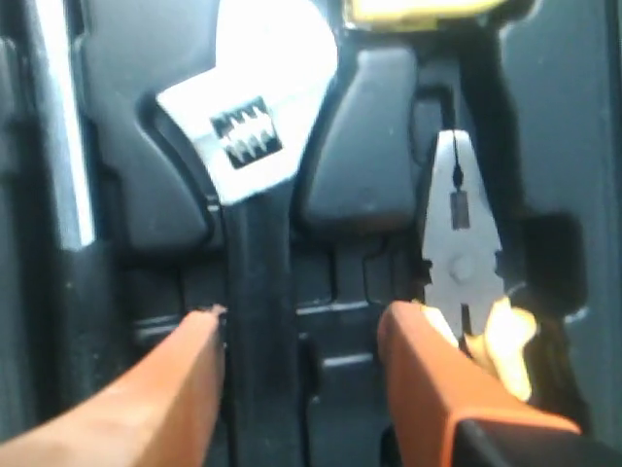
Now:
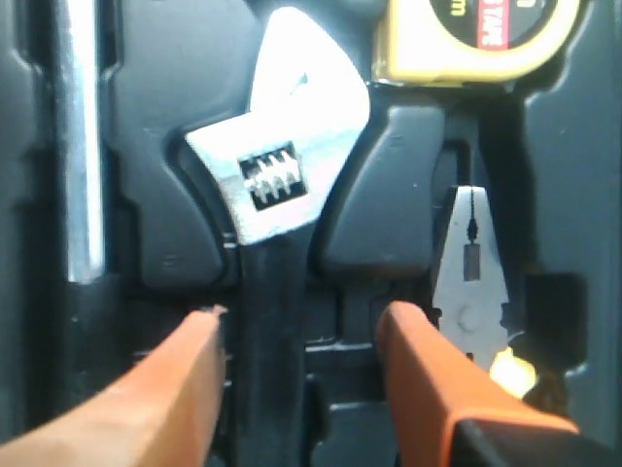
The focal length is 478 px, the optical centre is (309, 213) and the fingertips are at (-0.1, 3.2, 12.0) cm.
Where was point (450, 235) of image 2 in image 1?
[434, 184]
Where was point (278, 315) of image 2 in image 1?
[265, 275]
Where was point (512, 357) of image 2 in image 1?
[510, 308]
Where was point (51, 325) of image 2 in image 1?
[49, 293]
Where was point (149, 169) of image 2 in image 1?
[126, 135]
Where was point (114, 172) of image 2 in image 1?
[94, 141]
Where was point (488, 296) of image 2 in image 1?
[479, 244]
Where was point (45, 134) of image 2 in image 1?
[24, 107]
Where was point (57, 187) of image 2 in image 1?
[42, 160]
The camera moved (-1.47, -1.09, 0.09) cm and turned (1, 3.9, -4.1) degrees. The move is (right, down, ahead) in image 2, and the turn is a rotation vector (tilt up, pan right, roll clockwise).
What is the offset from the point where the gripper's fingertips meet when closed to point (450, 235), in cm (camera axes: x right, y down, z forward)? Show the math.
Match in image 1: (434, 184)
Lens distortion: small
With the camera's turn undone = (434, 184) rotated by (-1, -3.9, 4.1) degrees = (401, 200)
Disparity in x = 401 − 450 = -49 px
Pixels from centre = 401 − 309 = 92 px
Depth = (focal length × move right − pixels from centre × move ahead) ÷ disparity = (478 × (-1.47) − 92 × 0.09) ÷ (-49) = (-702.66 − 8.28) ÷ (-49) = -710.94 ÷ (-49) = 14.5 cm
Right of the camera = (x − centre x) × depth ÷ focal length = (450 − 309) × 14.5 ÷ 478 = 4.3 cm
Down from the camera = (y − centre y) × depth ÷ focal length = (235 − 213) × 14.5 ÷ 478 = 0.7 cm
From the fingertips = (right, down, depth) − fingertips = (4.3, 0.7, 14.5) − (-0.1, 3.2, 12.0) = (4.4, -2.5, 2.5) cm
Would the fingertips close on that exact spot? no
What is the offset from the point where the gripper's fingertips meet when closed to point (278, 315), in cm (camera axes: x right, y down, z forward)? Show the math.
Match in image 1: (265, 275)
Lens distortion: small
With the camera's turn undone = (265, 275) rotated by (-1, -3.9, 4.1) degrees = (227, 280)
Disparity in x = 227 − 278 = -51 px
Pixels from centre = 227 − 309 = -82 px
Depth = (focal length × move right − pixels from centre × move ahead) ÷ disparity = (478 × (-1.47) − (-82) × 0.09) ÷ (-51) = (-702.66 − (-7.38)) ÷ (-51) = -695.28 ÷ (-51) = 13.6 cm
Right of the camera = (x − centre x) × depth ÷ focal length = (278 − 309) × 13.6 ÷ 478 = -0.9 cm
Down from the camera = (y − centre y) × depth ÷ focal length = (315 − 213) × 13.6 ÷ 478 = 2.9 cm
From the fingertips = (right, down, depth) − fingertips = (-0.9, 2.9, 13.6) − (-0.1, 3.2, 12.0) = (-0.8, -0.3, 1.6) cm
Would the fingertips close on that exact spot? no
